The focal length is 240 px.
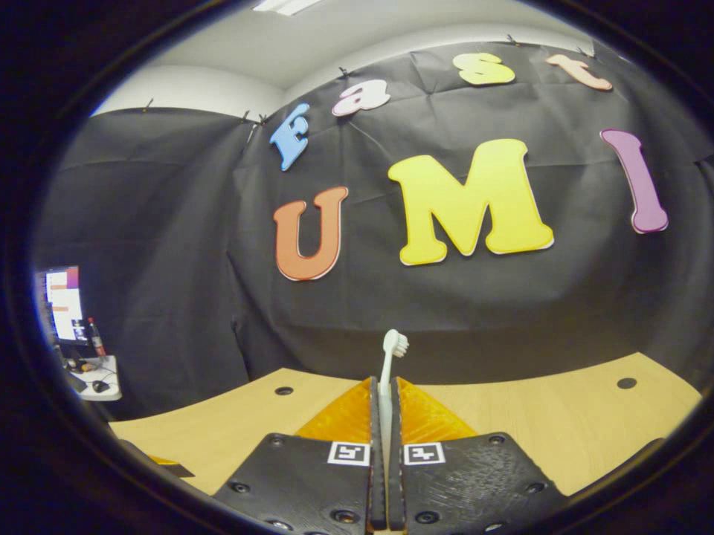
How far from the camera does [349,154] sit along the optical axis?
2.366 ft

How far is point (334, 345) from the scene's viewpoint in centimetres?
65.9

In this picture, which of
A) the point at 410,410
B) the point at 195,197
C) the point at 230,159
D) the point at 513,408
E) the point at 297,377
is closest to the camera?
the point at 410,410

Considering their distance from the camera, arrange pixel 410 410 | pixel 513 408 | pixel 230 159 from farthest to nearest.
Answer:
1. pixel 230 159
2. pixel 513 408
3. pixel 410 410

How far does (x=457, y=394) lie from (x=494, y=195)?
0.53 metres

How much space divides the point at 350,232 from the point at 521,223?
445mm

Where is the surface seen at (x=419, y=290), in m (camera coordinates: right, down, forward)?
(0.146, 0.062, 0.546)

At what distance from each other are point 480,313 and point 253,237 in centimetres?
85.4

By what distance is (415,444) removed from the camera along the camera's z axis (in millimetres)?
62

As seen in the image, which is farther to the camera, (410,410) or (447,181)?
(447,181)

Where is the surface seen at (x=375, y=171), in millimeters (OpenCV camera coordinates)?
(48, -319, 651)

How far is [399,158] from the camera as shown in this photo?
0.61m

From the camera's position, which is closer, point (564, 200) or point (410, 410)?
point (410, 410)

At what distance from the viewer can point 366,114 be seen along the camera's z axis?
0.69 metres

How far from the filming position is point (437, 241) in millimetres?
533

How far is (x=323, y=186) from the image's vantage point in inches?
30.06

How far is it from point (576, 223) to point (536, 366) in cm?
38.4

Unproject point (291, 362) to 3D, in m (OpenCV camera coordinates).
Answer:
(-0.234, 0.368, 0.750)

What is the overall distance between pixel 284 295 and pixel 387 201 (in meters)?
0.47

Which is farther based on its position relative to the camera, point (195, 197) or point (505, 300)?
point (195, 197)

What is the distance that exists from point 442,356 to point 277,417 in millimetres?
424

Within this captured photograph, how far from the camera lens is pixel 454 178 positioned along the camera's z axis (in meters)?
0.52

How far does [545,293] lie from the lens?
384mm
